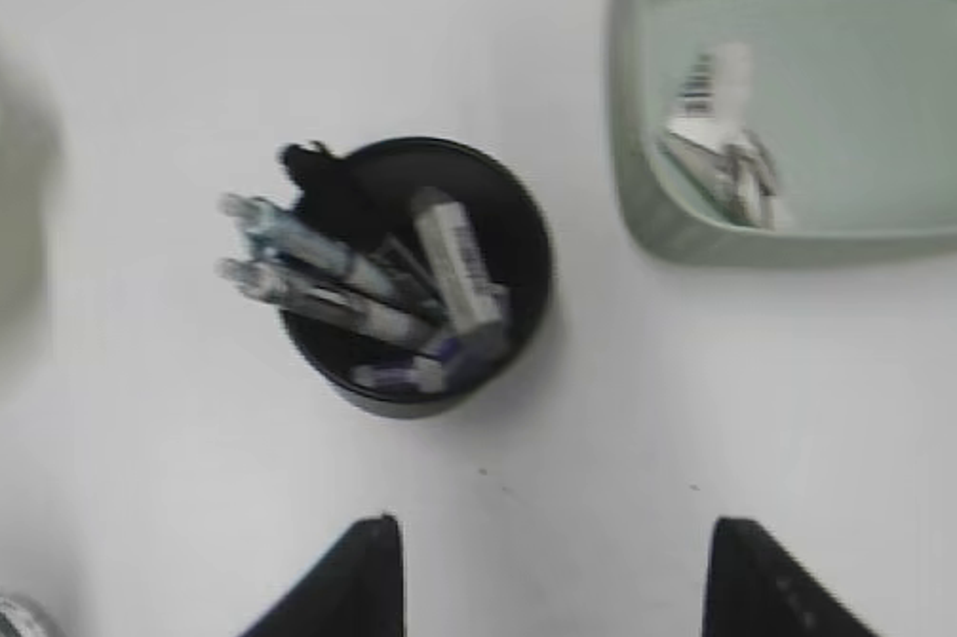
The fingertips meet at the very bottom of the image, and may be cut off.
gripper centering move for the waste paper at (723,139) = right 8 centimetres; up 1 centimetre
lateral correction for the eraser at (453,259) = left 3 centimetres
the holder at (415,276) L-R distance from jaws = left 4 centimetres
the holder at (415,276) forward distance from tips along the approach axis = 20 centimetres
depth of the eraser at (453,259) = 30 centimetres
